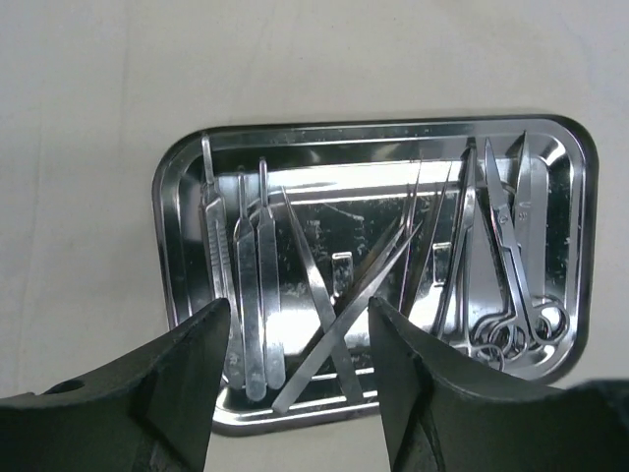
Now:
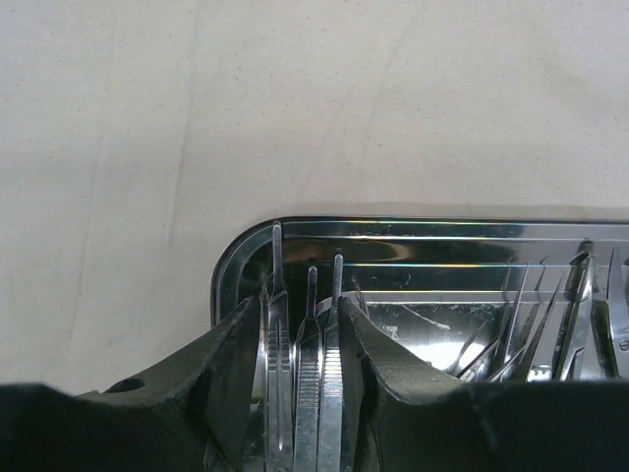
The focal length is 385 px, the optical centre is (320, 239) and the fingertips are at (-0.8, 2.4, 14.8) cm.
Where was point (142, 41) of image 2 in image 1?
out of view
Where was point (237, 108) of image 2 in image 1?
[172, 26]
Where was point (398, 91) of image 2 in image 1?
[314, 11]
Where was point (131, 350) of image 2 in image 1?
[92, 251]
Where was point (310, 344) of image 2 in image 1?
[246, 242]
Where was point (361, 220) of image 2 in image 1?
[279, 129]
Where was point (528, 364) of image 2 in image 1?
[428, 242]
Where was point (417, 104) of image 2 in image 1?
[331, 22]
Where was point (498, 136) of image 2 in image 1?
[399, 50]
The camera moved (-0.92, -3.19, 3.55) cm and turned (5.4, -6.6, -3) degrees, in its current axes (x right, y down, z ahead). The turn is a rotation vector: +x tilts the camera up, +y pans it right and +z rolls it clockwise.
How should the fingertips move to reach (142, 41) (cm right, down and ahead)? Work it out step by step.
Match in image 1: out of view, so can't triangulate
Depth by eye ≈ 15.6 cm
Right of the camera = (x − centre x) × depth / focal length = (142 − 320) × 15.6 / 385 = -7.2 cm
Down from the camera = (y − centre y) × depth / focal length = (41 − 239) × 15.6 / 385 = -8.0 cm
From the fingertips = (right, down, depth) − fingertips = (-7.2, -8.0, 15.6) − (-0.8, 2.4, 14.8) = (-6.4, -10.4, 0.8) cm
Would the fingertips close on that exact spot? no
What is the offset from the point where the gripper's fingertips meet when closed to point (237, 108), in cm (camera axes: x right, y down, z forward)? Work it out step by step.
Match in image 1: (172, 26)
Lens distortion: small, but the point shifts too little to triangulate reliably
Depth by eye ≈ 16.1 cm
Right of the camera = (x − centre x) × depth / focal length = (237 − 320) × 16.1 / 385 = -3.5 cm
Down from the camera = (y − centre y) × depth / focal length = (108 − 239) × 16.1 / 385 = -5.5 cm
From the fingertips = (right, down, depth) − fingertips = (-3.5, -5.5, 16.1) − (-0.8, 2.4, 14.8) = (-2.7, -7.9, 1.3) cm
Would the fingertips close on that exact spot? no
